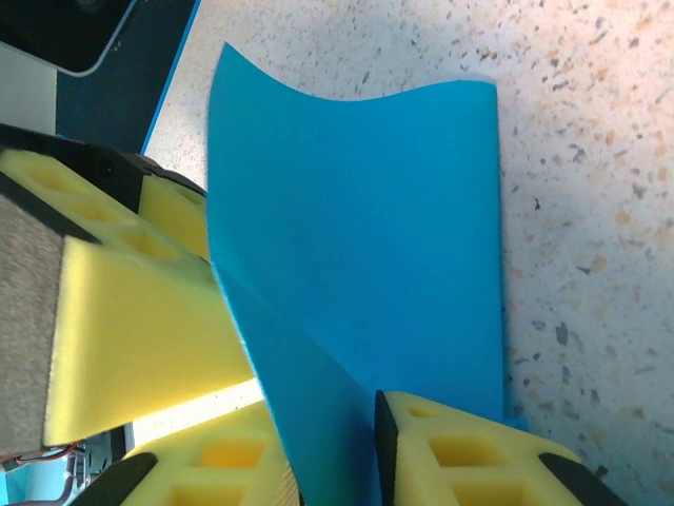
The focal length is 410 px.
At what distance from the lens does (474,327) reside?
0.11 meters

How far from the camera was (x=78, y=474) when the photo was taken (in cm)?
38.0

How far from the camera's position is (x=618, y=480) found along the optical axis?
8.3 centimetres

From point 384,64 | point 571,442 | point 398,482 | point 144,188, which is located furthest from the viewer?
point 384,64

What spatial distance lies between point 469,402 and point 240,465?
2.39 inches

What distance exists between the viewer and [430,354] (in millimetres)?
112

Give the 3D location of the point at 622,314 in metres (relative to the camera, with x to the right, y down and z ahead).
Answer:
(0.062, 0.012, 0.089)

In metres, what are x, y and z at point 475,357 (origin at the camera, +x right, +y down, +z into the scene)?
(0.036, 0.026, 0.107)

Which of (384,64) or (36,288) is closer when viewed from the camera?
(36,288)

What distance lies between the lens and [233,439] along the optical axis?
0.07 meters

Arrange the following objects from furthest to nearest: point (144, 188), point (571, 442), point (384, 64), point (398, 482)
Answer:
point (384, 64) > point (144, 188) > point (571, 442) > point (398, 482)

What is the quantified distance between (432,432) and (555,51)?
4.28 inches

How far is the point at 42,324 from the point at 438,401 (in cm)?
8.9

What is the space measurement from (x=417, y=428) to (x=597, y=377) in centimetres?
4.8

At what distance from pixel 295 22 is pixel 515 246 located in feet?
0.71

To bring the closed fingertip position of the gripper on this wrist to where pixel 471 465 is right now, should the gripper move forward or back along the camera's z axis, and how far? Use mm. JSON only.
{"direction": "back", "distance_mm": 24}

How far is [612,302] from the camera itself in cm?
9.1

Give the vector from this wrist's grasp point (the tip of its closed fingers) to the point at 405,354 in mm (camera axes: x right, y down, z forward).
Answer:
(17, -8, 21)

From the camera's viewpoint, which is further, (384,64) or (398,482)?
(384,64)

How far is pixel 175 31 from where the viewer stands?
0.54 m

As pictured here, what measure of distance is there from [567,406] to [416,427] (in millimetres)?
45

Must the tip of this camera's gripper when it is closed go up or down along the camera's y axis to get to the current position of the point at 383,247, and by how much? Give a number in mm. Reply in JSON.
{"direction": "up", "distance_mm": 38}

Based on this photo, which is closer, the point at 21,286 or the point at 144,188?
the point at 21,286

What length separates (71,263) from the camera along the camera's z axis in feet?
0.20

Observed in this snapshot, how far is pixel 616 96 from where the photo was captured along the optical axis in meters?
0.10

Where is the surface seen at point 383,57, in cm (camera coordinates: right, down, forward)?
(1.9, -8.6, 17.6)

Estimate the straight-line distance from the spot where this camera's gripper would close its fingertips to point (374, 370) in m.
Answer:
0.02
